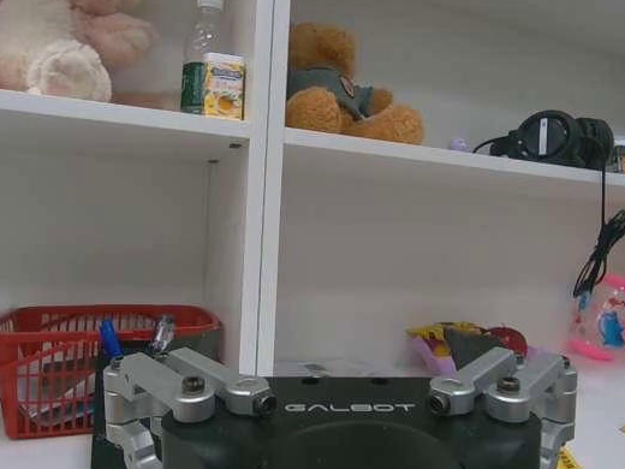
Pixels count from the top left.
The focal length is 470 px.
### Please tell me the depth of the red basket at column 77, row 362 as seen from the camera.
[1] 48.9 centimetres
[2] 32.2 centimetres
1

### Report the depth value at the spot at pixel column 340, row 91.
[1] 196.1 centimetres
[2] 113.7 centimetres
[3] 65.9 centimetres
3

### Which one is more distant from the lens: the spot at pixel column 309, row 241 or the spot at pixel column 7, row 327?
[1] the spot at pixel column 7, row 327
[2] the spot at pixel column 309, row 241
2

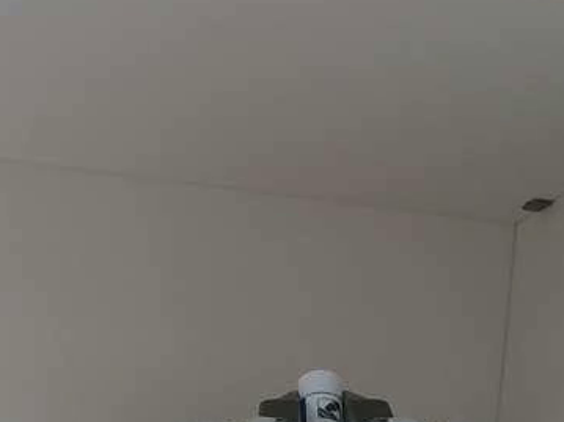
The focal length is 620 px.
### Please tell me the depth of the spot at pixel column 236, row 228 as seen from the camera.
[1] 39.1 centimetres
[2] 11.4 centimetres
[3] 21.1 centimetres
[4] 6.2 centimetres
1

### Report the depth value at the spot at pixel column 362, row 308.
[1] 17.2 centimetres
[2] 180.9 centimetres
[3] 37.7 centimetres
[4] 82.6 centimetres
3

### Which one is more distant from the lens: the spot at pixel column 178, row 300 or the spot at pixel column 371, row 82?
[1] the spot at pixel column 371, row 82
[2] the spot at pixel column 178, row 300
2

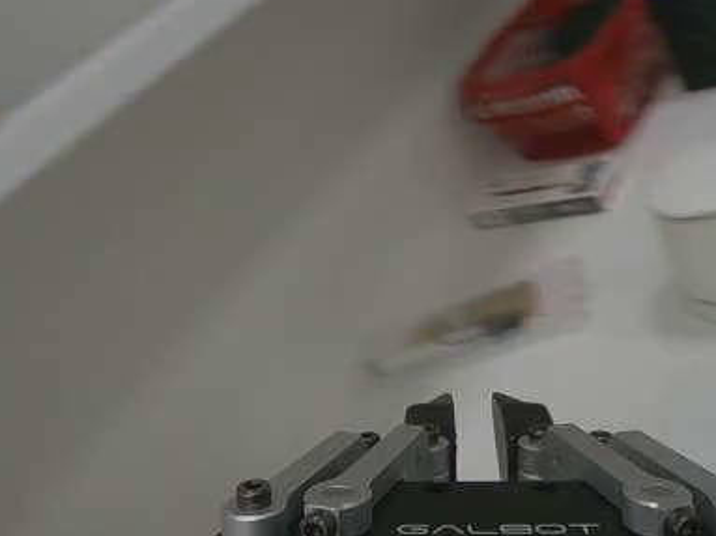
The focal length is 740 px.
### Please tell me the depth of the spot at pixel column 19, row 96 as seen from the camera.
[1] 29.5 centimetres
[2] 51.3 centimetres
2

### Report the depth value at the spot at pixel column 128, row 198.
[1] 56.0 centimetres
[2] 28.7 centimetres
1

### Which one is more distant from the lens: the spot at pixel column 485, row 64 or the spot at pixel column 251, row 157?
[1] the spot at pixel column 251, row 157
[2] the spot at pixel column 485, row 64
2

